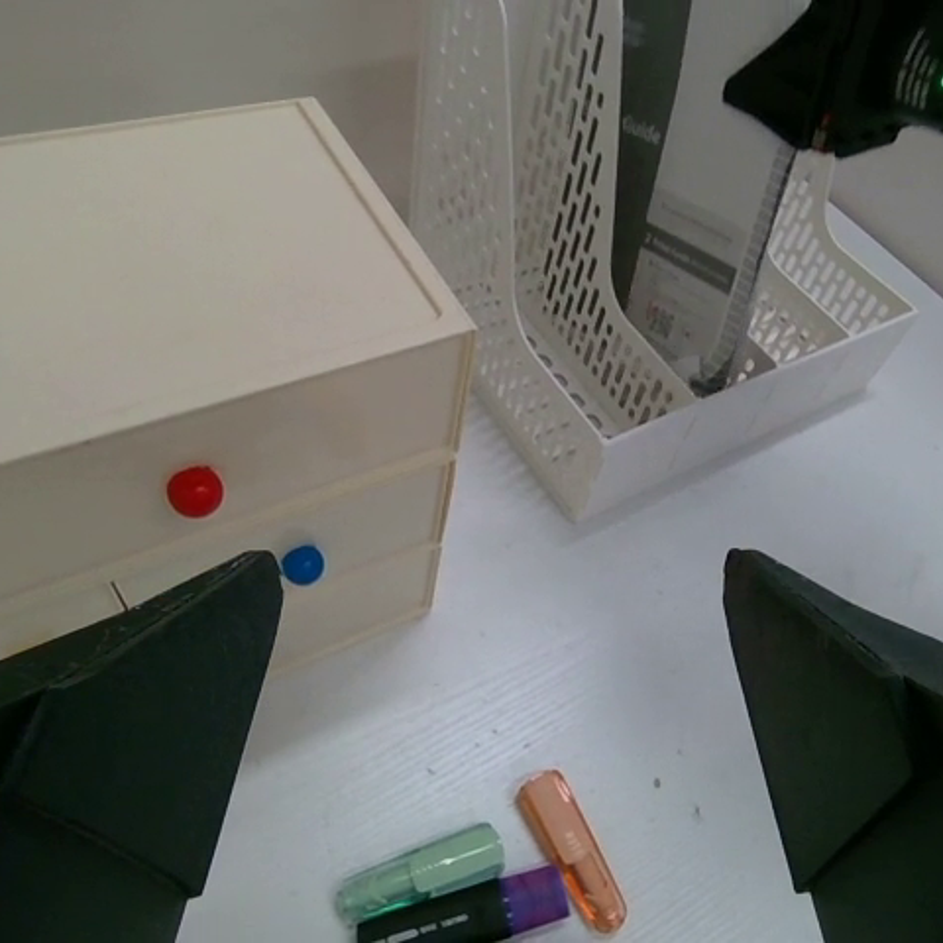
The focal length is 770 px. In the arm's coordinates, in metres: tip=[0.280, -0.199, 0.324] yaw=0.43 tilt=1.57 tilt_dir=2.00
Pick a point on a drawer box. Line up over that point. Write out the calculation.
Drawer box: at (148, 295)
Going straight down, the gripper lands at: (414, 888)
Error right in the picture ≈ -0.121 m
Error up in the picture ≈ 0.146 m
Picture right, in the arm's axes = (cos(yaw), sin(yaw)) = (cos(0.43), sin(0.43)) = (0.909, 0.417)
Picture up, in the arm's axes = (-sin(yaw), cos(yaw)) = (-0.417, 0.909)
Move = error right × picture right + error up × picture up = -0.121 × (0.909, 0.417) + 0.146 × (-0.417, 0.909) = (-0.171, 0.082) m
New position = tip + move = (0.280, -0.199) + (-0.171, 0.082) = (0.109, -0.117) m
Distance to move = √((-0.171)² + 0.082²) = 0.190 m
Lined up to begin with (within 0.02 m)? 0.190 ≥ 0.02, so no
